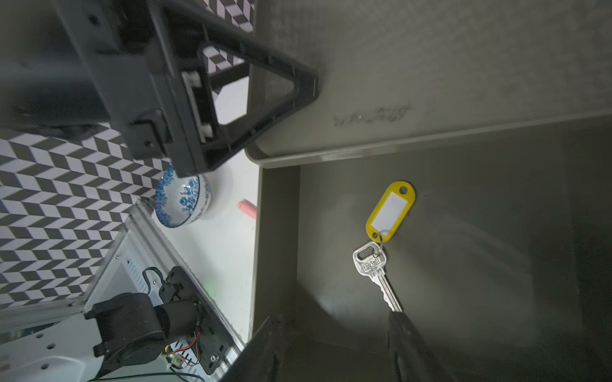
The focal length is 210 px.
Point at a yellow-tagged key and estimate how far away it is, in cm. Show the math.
Position in the image: (394, 206)
Opposite edges: (372, 239), (408, 183)
Span in pixels = sqrt((408 - 372)^2 + (239 - 183)^2) = 67 px
True span: about 5.9 cm
Distance = focal length * true span / span in pixels = 210 * 5.9 / 67 = 18.5 cm
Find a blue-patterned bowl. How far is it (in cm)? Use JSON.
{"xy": [183, 194], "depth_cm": 45.2}
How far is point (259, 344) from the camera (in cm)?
7.2
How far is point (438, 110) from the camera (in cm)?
12.0
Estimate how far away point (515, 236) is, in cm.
16.8
